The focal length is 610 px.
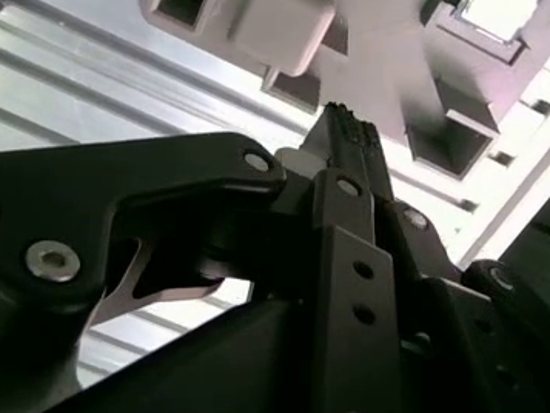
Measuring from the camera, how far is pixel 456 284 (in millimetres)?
104

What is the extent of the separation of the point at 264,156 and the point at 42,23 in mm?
291

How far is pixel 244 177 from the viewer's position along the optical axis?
109 millimetres

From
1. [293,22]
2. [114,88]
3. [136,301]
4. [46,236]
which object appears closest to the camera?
[46,236]

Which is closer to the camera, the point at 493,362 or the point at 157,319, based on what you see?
the point at 493,362

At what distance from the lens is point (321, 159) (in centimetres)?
14.6

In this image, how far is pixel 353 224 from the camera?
0.360 ft

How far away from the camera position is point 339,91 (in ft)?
1.17

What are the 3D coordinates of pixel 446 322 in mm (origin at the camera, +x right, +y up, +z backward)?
(26, -18, -93)

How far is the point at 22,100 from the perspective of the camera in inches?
15.27

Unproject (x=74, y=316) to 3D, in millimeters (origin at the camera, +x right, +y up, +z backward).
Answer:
(-24, -13, -73)

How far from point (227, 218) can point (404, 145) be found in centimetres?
28.1

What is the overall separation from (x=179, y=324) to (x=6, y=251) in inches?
16.50

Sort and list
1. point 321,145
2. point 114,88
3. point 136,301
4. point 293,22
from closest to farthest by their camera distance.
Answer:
point 136,301 < point 321,145 < point 293,22 < point 114,88

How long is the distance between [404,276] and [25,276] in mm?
66

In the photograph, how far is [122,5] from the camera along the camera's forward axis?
1.140ft

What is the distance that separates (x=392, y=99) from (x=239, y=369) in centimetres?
30.1

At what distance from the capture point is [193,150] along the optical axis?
0.11m

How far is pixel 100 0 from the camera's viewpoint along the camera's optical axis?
348 mm

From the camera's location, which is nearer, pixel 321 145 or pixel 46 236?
pixel 46 236

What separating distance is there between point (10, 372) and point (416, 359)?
0.06 meters

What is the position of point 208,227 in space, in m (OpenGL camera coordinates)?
(-0.012, -0.004, -0.111)

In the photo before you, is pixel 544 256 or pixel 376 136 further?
pixel 544 256
